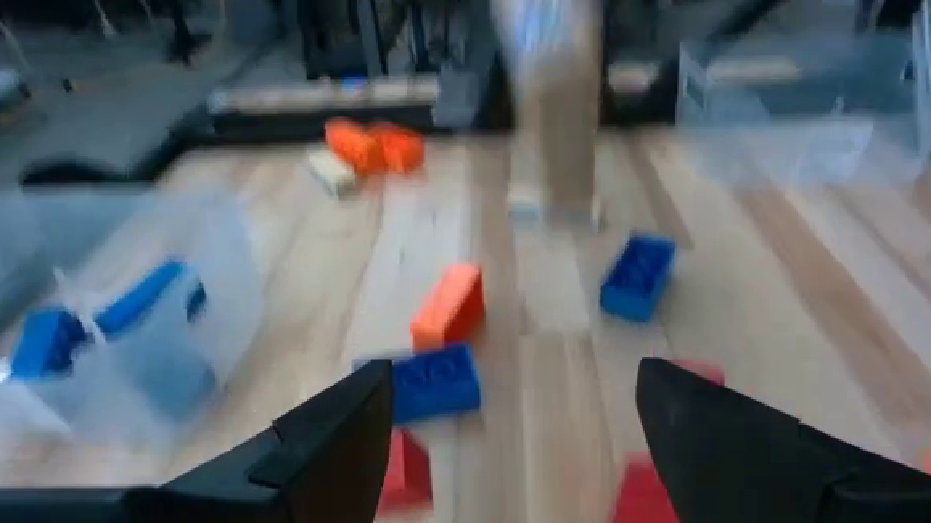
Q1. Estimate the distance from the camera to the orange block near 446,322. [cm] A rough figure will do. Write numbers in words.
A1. Twenty-nine centimetres

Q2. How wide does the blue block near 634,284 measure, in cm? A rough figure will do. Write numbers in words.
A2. Three centimetres

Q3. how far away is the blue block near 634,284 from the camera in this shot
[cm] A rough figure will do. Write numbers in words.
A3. Thirty-two centimetres

